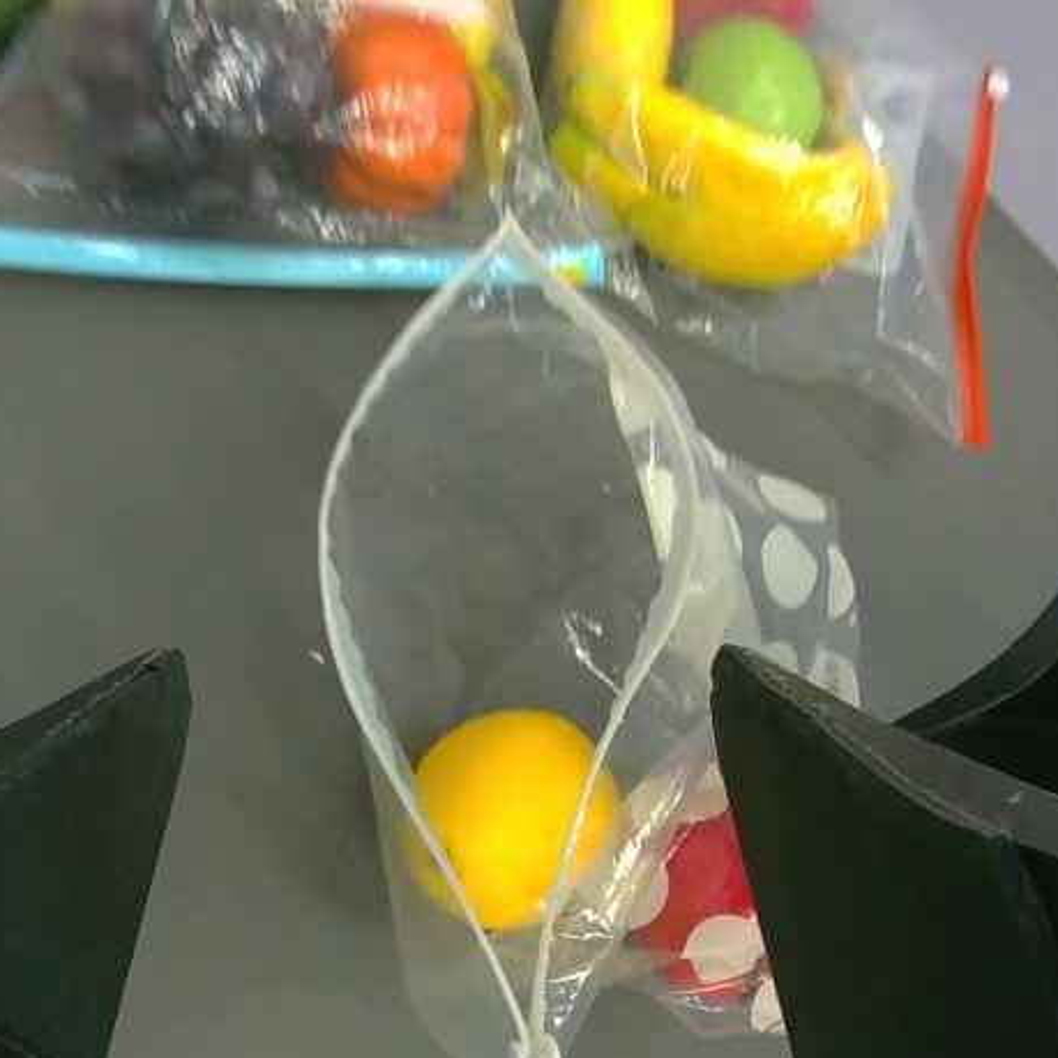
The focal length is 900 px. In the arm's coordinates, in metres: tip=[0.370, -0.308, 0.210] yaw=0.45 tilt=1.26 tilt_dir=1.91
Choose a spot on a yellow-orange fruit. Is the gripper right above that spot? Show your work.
Yellow-orange fruit: at (510, 807)
Where the gripper would land: (285, 793)
Offset right in the picture ≈ 0.059 m
Offset up in the picture ≈ -0.009 m
Picture right, in the arm's axes = (cos(yaw), sin(yaw)) = (cos(0.45), sin(0.45)) = (0.900, 0.435)
Picture up, in the arm's axes = (-sin(yaw), cos(yaw)) = (-0.435, 0.900)
Move = offset right × picture right + offset up × picture up = 0.059 × (0.900, 0.435) + (-0.009) × (-0.435, 0.900) = (0.057, 0.018) m
New position = tip + move = (0.370, -0.308) + (0.057, 0.018) = (0.427, -0.290) m
Distance to move = √(0.057² + 0.018²) = 0.060 m
Lined up (within 0.02 m)? 0.060 ≥ 0.02, so no
